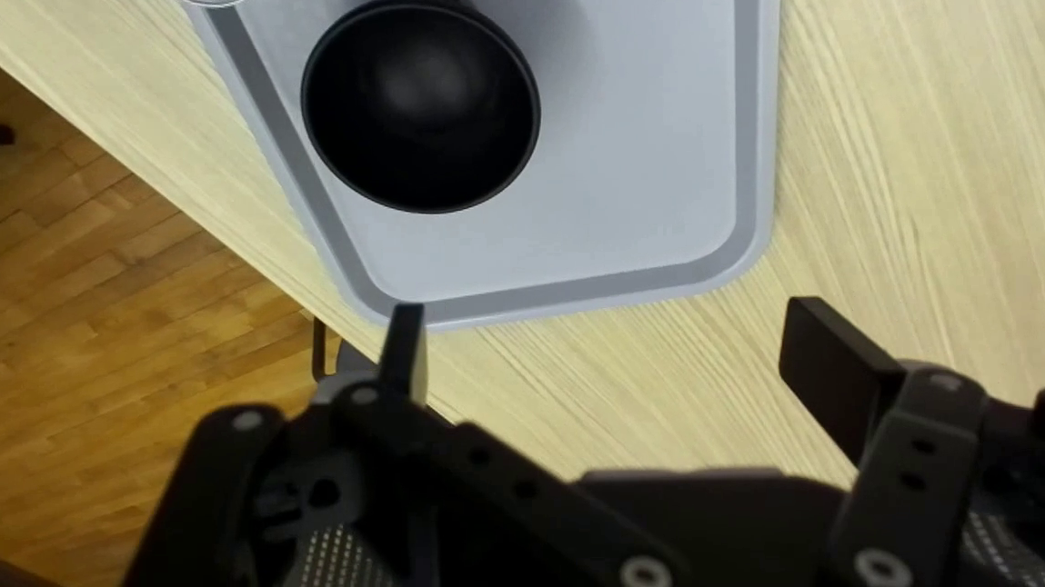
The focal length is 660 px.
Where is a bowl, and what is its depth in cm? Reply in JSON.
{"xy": [418, 106], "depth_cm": 38.5}
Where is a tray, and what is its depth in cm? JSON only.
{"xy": [648, 169], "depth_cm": 42.8}
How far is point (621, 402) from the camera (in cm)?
59.5
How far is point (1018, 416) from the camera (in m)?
0.11
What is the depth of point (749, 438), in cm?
62.3
